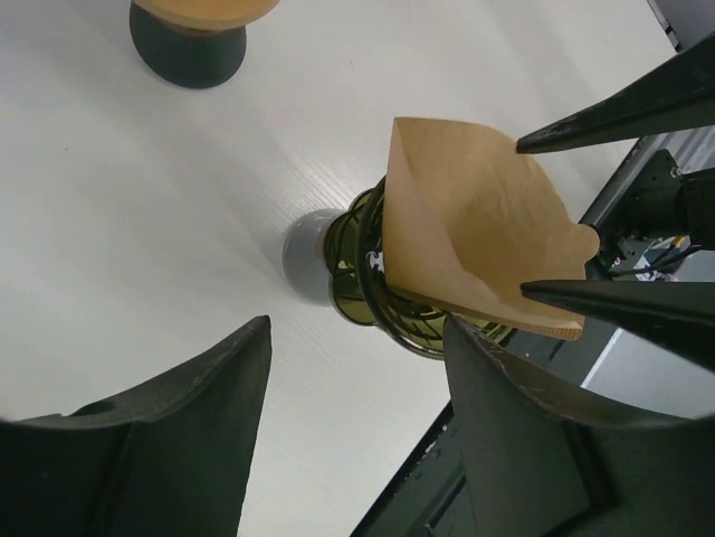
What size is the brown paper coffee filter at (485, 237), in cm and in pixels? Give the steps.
Physical size: about 8.1 cm
Endpoints: (470, 315), (505, 137)
Size in the image = sqrt((505 - 470)^2 + (315 - 137)^2) = 181 px
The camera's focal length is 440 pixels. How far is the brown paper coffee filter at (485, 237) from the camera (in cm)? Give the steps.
Depth = focal length * physical size / size in the image = 440 * 8.1 / 181 = 19.7 cm
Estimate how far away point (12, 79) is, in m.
0.316
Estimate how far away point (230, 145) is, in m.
0.374
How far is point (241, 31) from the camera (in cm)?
35.4
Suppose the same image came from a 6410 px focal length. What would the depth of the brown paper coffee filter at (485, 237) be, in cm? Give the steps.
Depth = focal length * physical size / size in the image = 6410 * 8.1 / 181 = 286.9 cm
